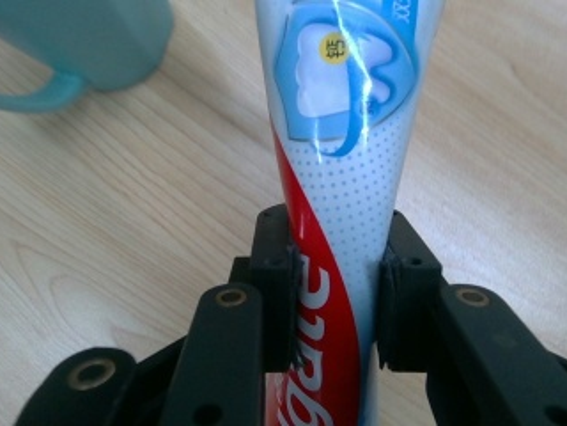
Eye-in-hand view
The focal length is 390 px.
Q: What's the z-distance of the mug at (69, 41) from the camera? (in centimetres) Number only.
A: 16.1
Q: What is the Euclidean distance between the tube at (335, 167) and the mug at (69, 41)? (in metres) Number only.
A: 0.146
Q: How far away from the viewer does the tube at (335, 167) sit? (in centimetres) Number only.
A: 7.3
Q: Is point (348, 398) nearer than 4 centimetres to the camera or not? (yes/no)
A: no
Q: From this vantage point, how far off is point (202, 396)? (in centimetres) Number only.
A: 4.8
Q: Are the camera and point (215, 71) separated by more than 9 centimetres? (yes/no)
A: yes
